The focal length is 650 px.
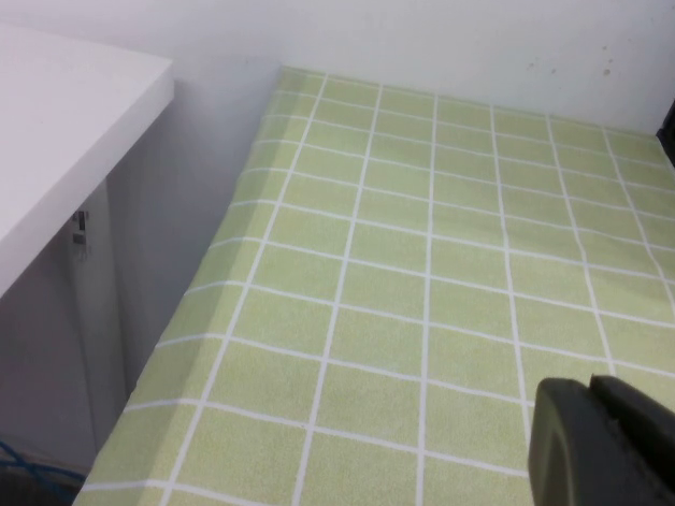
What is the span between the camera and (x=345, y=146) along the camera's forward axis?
1.636 feet

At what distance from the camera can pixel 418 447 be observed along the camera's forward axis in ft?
0.955

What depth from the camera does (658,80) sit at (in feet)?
1.888

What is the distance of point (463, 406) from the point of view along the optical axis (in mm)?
314

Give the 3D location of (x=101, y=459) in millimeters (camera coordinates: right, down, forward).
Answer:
(-97, 85, 271)

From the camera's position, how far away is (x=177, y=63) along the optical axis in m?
0.606

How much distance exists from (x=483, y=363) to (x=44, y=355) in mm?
598

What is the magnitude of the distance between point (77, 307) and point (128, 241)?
96mm

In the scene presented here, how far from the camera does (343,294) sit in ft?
1.194

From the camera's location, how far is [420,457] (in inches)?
11.31

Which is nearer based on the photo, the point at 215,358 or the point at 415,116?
the point at 215,358

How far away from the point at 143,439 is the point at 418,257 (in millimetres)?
197

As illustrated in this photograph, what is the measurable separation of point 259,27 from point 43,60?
0.182 metres

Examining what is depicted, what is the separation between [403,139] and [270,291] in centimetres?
21.8

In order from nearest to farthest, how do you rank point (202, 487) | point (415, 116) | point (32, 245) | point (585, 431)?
1. point (585, 431)
2. point (202, 487)
3. point (32, 245)
4. point (415, 116)

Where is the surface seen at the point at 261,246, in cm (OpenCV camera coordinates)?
(-4.5, -0.4, 38.8)

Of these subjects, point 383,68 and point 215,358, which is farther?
point 383,68

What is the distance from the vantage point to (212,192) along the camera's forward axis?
0.687m

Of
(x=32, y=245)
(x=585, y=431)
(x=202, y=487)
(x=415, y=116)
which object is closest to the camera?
(x=585, y=431)

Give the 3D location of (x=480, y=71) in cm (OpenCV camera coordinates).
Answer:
(12.7, -16.2, 58.6)

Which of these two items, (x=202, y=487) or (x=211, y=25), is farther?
(x=211, y=25)

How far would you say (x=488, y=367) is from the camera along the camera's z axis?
0.337m

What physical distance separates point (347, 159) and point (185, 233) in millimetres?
300
